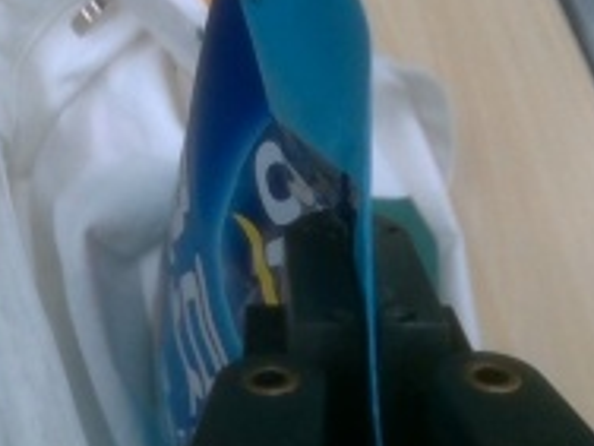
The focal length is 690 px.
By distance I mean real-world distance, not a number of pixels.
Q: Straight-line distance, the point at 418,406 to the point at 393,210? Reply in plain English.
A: 9.0in or so.
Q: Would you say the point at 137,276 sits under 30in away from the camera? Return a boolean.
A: True
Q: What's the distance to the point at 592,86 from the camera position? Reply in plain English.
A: Estimated at 17.0in.
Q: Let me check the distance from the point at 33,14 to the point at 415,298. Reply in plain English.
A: About 12.1in.
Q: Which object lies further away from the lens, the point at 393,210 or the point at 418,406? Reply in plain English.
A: The point at 393,210, I'd say.
